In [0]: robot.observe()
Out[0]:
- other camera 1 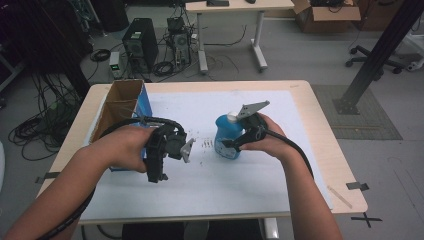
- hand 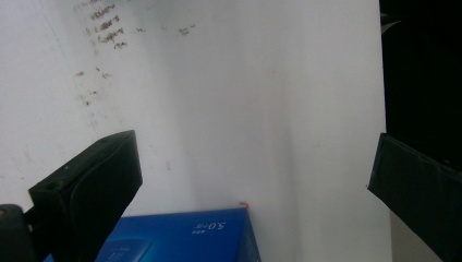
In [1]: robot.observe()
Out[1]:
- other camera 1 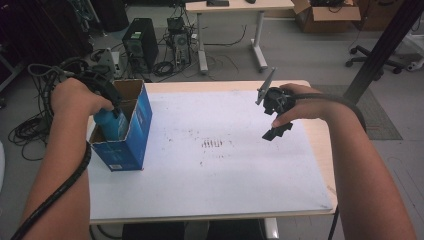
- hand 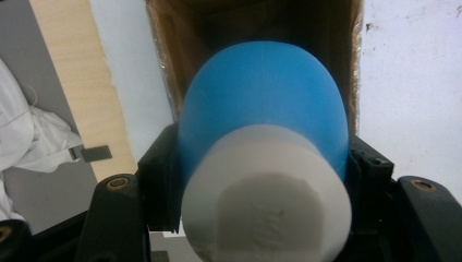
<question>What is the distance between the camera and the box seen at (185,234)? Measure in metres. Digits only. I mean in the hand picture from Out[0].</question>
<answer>0.242</answer>
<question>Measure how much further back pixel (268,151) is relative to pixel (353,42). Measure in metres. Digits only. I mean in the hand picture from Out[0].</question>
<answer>0.042</answer>
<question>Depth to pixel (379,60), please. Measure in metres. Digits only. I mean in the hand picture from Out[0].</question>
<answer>0.199</answer>
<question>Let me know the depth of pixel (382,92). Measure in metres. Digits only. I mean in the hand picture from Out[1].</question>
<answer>0.276</answer>
